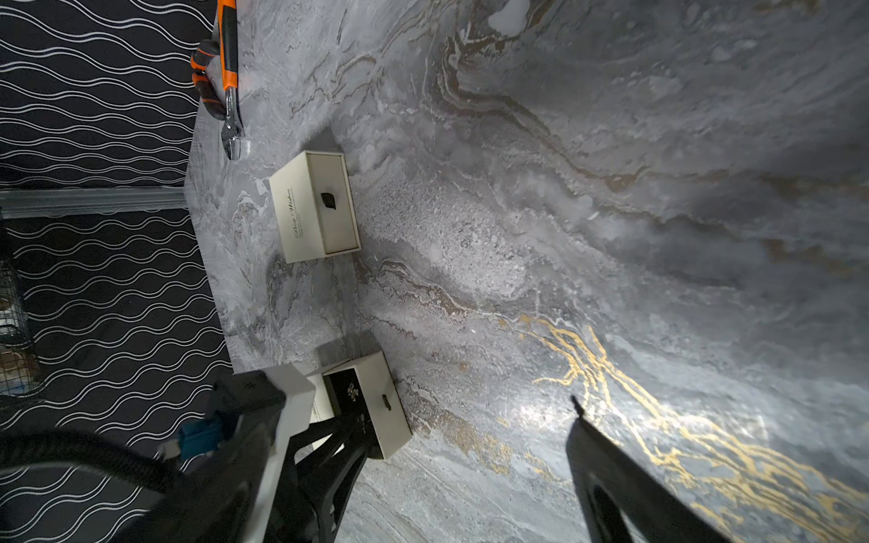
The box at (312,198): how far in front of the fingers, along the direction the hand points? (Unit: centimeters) Roughly 17.2 cm.
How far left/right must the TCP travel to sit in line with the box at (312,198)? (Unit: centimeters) Roughly 8.7 cm to the left.
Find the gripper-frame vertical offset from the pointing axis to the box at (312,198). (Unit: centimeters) Move 2.5 cm up.
